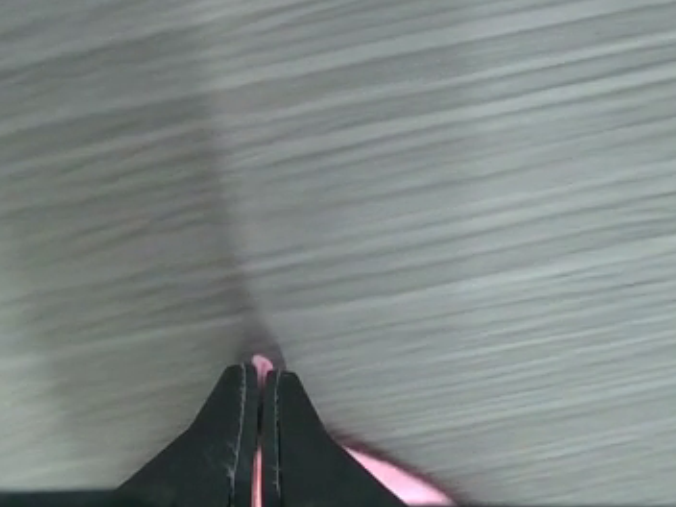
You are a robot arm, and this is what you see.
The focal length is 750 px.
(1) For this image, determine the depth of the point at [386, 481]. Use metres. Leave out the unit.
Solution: 0.157
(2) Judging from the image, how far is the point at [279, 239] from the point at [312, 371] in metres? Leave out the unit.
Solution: 0.028
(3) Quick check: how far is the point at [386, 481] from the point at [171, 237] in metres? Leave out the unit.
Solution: 0.068
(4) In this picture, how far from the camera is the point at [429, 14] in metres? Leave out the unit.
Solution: 0.137
